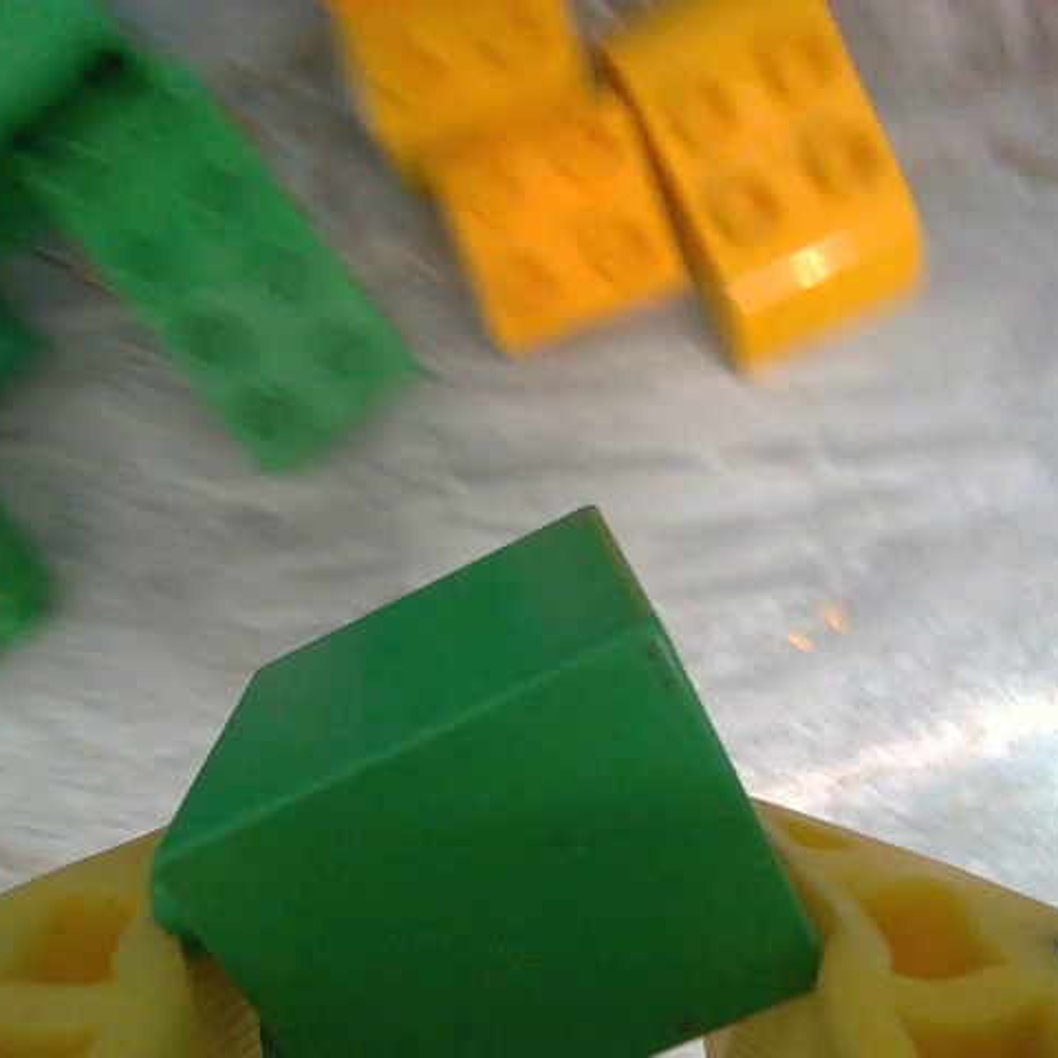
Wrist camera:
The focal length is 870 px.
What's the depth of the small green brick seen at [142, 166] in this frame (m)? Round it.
0.14m

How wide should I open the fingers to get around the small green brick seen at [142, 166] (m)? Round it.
0.03m

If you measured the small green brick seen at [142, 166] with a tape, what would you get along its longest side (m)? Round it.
0.07m

